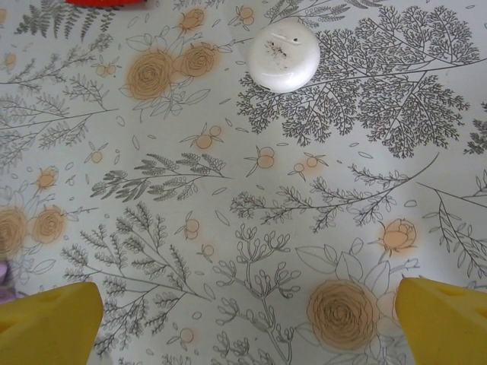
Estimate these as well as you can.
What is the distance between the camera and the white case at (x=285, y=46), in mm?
191 mm
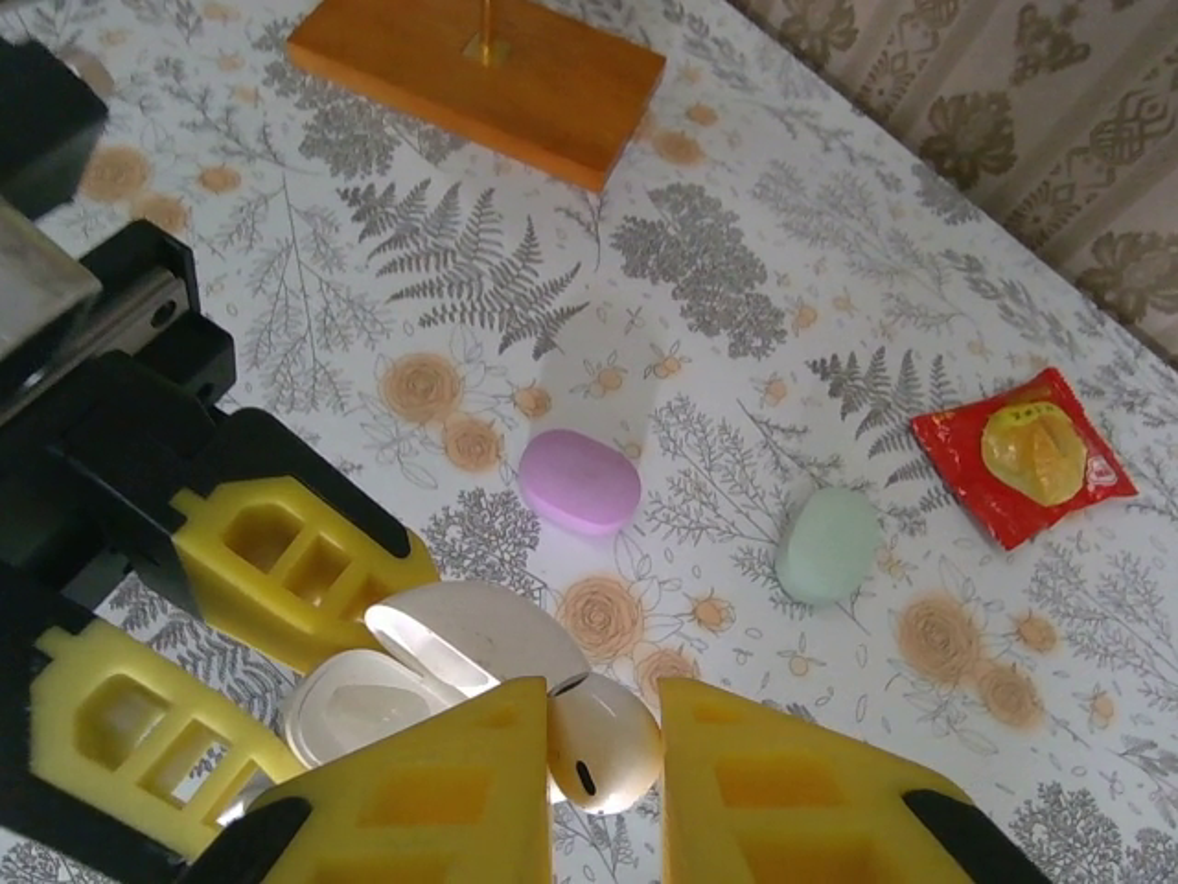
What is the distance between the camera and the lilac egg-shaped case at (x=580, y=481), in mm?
336 mm
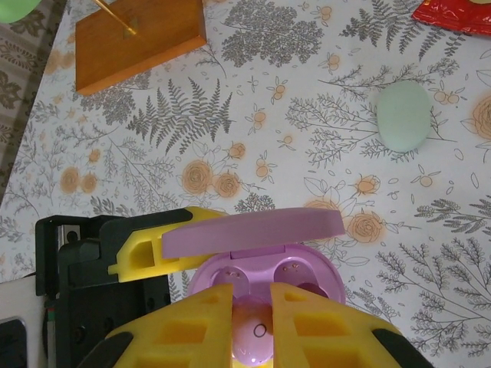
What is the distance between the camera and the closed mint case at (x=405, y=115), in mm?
249 mm
